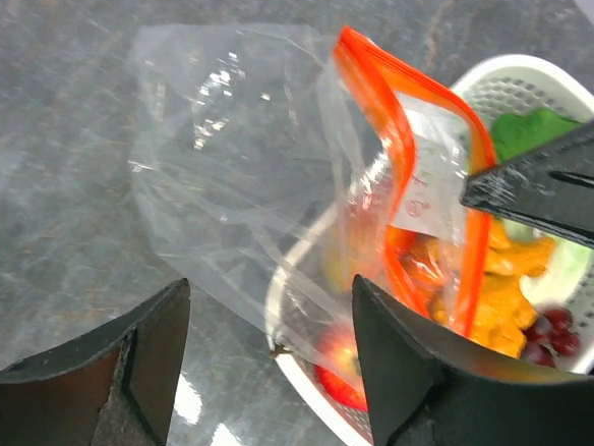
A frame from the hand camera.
Which is nearer to the fingertips of the gripper, the basket seen at (516, 84) or the bag seen at (301, 163)?
=> The bag
